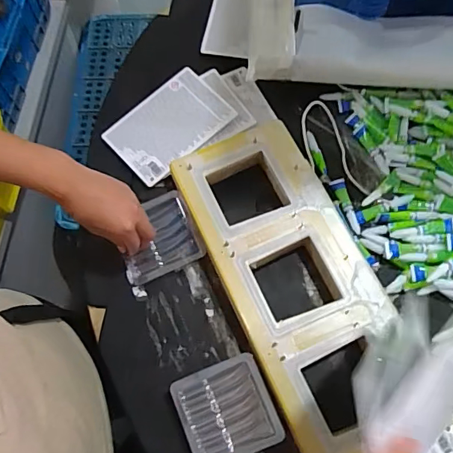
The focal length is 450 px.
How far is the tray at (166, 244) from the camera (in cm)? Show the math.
Edge pixels: (125, 273), (202, 239)
Actual span ≈ 11.2 cm
Apparent span = sqrt((202 - 125)^2 + (273 - 239)^2) = 84 px
Distance from the camera = focal length * actual span / apparent span = 450 * 11.2 / 84 = 60.0 cm
